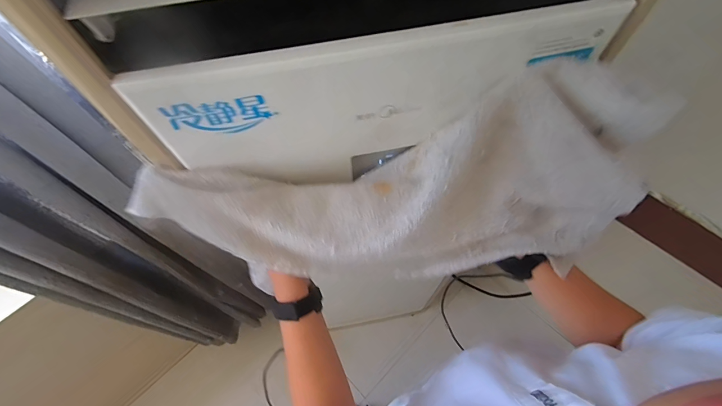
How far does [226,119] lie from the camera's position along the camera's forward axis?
307 millimetres

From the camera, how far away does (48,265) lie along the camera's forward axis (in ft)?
2.063

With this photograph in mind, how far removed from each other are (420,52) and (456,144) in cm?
9.2

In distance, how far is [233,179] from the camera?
36.7 cm

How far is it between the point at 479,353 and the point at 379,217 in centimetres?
21.6

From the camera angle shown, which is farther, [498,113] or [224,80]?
[498,113]

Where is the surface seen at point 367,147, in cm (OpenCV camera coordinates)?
(0.7, -6.1, 38.0)

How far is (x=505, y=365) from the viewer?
35.9 centimetres

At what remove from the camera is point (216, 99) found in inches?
11.24

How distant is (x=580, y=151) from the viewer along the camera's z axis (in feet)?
1.033

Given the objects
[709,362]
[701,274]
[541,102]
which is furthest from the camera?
[701,274]

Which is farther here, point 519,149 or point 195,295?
point 195,295

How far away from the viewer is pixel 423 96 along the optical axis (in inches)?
12.61

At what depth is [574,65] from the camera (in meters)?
0.310

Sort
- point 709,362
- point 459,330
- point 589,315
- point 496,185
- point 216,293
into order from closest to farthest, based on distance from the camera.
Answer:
point 709,362
point 496,185
point 589,315
point 216,293
point 459,330

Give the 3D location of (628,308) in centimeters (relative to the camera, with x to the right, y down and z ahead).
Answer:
(33.1, 13.1, 42.3)

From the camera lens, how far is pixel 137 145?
33.7 cm

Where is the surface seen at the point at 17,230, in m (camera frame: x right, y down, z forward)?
(-0.572, 0.046, 0.571)

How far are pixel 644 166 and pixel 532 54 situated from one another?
69.5cm

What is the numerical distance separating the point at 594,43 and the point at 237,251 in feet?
1.326

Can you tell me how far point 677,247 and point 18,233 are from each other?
1418 mm

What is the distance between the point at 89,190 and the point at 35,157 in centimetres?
9.3

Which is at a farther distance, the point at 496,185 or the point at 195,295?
the point at 195,295
